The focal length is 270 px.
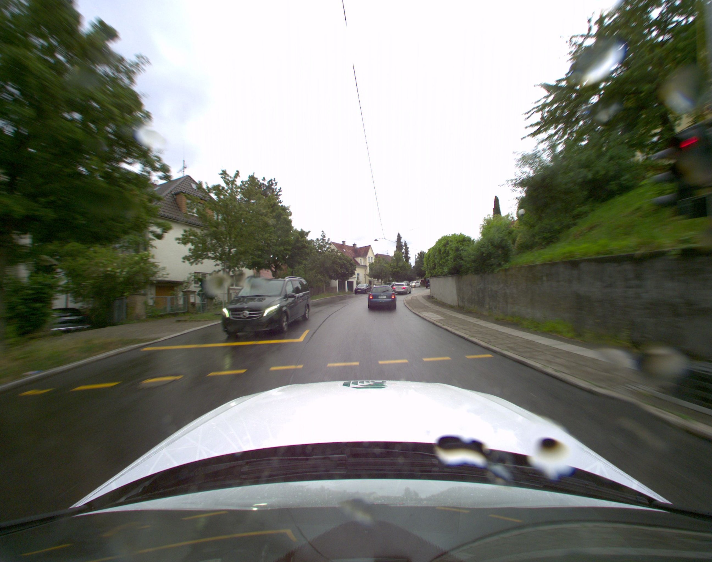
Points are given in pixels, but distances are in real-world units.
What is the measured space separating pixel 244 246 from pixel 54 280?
8.32 metres

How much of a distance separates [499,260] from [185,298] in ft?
57.7

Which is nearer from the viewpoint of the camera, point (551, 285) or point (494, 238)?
point (551, 285)

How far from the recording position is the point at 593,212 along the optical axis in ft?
27.0

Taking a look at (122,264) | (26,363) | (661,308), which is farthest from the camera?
(122,264)

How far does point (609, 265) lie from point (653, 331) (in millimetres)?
1494

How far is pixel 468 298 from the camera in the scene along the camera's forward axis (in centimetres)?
1273

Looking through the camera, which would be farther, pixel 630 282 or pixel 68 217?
pixel 68 217

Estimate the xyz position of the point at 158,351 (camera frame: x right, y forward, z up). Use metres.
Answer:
(-5.27, 6.92, -1.84)

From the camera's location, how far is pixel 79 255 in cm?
1390

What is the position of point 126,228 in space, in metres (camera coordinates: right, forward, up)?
(-6.01, 6.83, 1.28)

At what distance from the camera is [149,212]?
7.69 m

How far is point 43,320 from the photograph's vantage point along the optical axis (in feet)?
28.4

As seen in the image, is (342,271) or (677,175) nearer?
(677,175)

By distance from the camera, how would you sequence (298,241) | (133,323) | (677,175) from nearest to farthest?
(677,175)
(133,323)
(298,241)

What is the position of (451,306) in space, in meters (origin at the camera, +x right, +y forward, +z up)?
(4.97, 14.61, -1.45)

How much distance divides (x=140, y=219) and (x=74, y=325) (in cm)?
897

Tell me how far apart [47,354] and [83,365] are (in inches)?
41.8

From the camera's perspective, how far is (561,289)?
7.04 meters

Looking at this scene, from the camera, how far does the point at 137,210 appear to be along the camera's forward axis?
7176 mm

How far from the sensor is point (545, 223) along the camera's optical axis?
969cm

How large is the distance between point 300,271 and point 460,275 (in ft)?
80.1

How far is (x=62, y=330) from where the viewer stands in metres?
9.39
